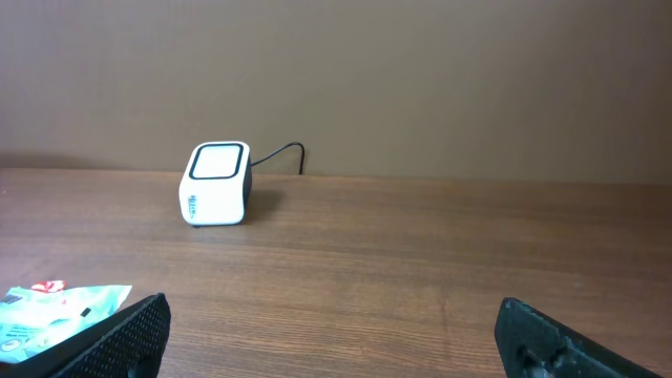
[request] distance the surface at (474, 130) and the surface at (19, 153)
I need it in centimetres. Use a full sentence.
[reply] The distance from the surface at (474, 130) to the surface at (19, 153) is 90.5 cm.
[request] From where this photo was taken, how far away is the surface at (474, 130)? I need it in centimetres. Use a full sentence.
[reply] The surface at (474, 130) sits 57.4 cm from the camera.
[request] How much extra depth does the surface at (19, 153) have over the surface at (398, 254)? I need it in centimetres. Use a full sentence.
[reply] Subtracting the depth of the surface at (398, 254) from that of the surface at (19, 153) gives 28.7 cm.
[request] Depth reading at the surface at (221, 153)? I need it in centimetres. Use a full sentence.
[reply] The distance between the lens and the surface at (221, 153) is 51.9 cm.
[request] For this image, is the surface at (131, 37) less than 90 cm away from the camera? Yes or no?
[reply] Yes.
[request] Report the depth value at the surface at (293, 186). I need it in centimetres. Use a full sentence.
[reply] Looking through the camera, the surface at (293, 186) is about 60.1 cm away.
